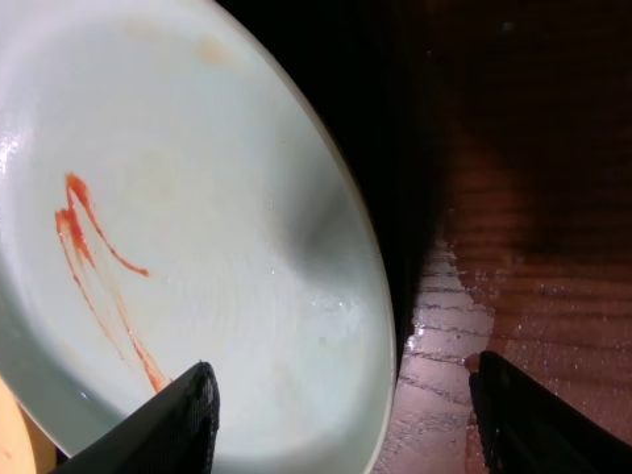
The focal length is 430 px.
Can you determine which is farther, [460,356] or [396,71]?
[460,356]

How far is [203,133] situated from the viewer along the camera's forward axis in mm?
118

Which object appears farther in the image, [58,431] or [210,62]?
[58,431]

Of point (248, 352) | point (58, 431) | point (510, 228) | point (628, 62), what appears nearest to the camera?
point (628, 62)

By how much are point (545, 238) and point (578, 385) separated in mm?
48

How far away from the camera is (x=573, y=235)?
111 mm

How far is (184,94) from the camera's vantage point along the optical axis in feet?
0.38

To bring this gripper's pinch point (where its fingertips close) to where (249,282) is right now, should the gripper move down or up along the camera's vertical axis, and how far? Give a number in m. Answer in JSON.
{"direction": "up", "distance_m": 0.021}

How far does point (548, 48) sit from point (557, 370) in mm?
91

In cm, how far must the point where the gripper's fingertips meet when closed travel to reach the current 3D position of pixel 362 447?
4.6

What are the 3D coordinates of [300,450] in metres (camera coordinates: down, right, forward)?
(0.074, -0.005, 0.147)

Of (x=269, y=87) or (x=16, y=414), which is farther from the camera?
(x=16, y=414)

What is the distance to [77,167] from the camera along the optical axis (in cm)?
14.4

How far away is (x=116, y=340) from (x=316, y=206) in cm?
10.7

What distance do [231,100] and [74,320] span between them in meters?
0.12

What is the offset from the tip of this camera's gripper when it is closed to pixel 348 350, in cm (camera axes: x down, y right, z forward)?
(-0.1, 0.5, 2.9)

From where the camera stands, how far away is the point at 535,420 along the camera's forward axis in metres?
0.07

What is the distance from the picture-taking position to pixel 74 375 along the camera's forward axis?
186 mm

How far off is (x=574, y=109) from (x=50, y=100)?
0.15 m

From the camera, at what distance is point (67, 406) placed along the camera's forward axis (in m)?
0.18

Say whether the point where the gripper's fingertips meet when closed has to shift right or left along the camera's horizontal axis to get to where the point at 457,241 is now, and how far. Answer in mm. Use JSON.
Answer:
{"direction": "right", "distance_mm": 37}

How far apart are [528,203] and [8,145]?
17.2 cm

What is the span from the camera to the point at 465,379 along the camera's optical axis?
137 mm

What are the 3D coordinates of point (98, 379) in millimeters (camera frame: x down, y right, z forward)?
(60, -91, 182)

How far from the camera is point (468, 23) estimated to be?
0.338 feet

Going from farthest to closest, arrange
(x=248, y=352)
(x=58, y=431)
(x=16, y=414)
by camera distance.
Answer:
(x=16, y=414)
(x=58, y=431)
(x=248, y=352)

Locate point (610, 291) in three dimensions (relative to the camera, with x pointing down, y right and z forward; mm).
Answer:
(15, 80, 112)
